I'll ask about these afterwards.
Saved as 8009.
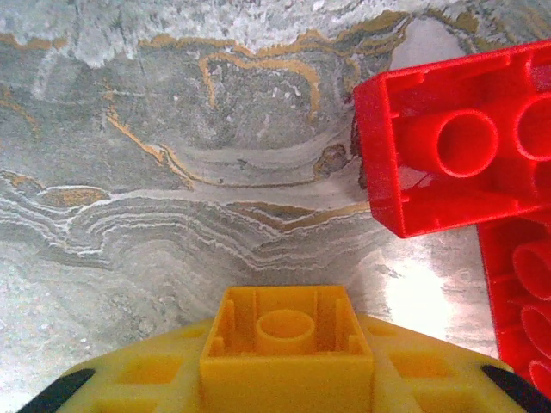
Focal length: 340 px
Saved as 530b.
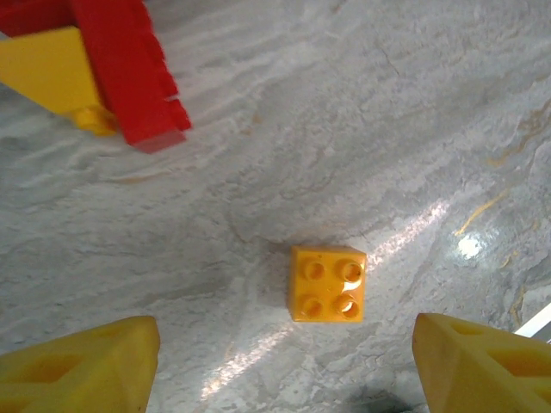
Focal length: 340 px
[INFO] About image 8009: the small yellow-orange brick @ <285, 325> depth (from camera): 8 cm
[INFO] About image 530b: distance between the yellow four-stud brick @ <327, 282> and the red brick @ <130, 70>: 12 cm
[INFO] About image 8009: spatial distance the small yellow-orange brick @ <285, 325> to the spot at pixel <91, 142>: 6 cm
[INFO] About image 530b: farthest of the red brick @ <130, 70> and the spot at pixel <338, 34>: The spot at pixel <338, 34>
